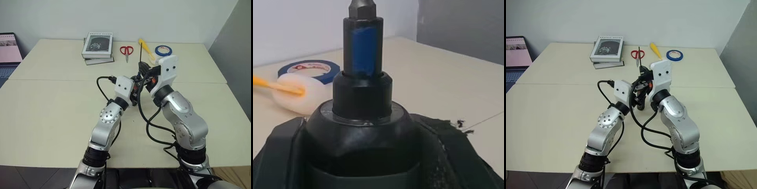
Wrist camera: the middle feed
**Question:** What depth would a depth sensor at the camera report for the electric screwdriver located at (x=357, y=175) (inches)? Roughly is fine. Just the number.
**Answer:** 3

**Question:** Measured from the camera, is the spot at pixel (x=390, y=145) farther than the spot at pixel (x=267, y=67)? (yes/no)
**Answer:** no

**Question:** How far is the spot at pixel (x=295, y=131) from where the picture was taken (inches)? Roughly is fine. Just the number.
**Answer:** 3

